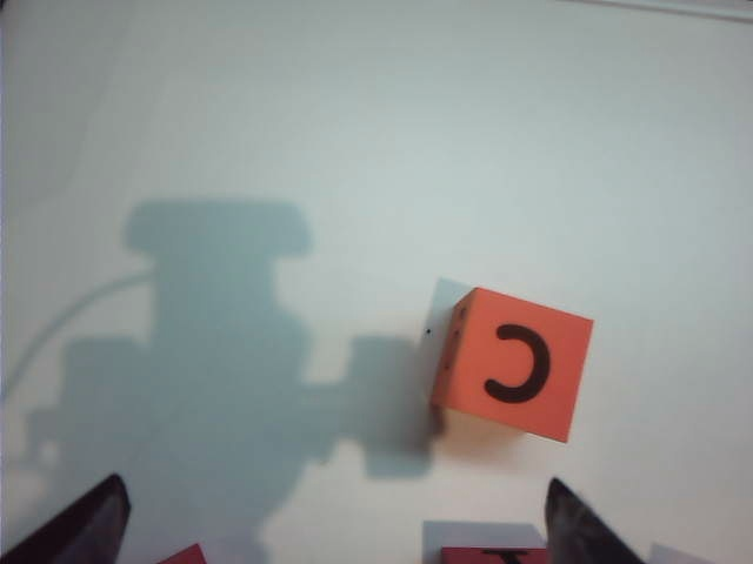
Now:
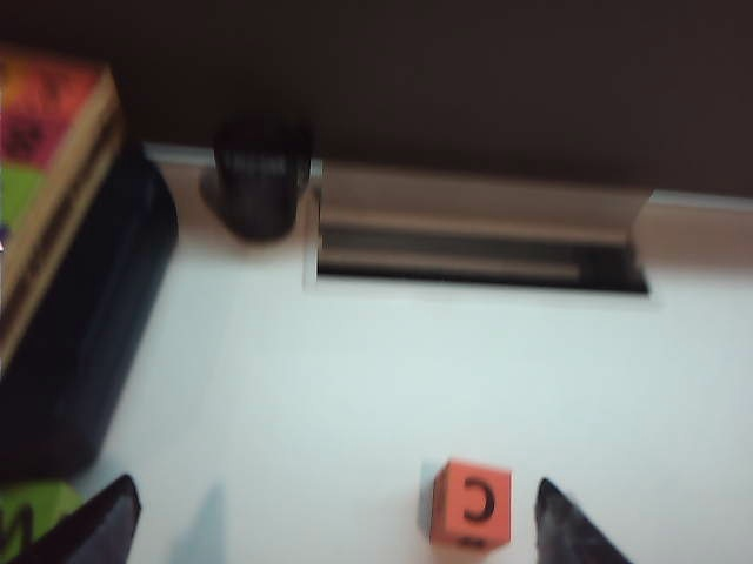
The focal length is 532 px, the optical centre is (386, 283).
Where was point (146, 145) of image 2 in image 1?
out of view
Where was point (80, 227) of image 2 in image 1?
out of view
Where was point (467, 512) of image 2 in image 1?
[495, 382]
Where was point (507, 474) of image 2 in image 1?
[584, 323]
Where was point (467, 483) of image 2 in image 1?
[502, 333]
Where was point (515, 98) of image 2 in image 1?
out of view
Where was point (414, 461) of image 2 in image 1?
[425, 277]
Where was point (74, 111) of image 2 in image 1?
out of view
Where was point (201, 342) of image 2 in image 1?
[84, 50]
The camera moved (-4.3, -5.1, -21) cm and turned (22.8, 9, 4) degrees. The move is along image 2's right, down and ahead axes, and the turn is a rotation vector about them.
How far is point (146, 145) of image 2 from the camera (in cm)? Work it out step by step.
Same point in image 1: out of view, so can't triangulate
Estimated depth ≈ 56.7 cm
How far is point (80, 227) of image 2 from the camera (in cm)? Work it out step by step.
Same point in image 1: out of view, so can't triangulate
Estimated depth ≈ 43.2 cm
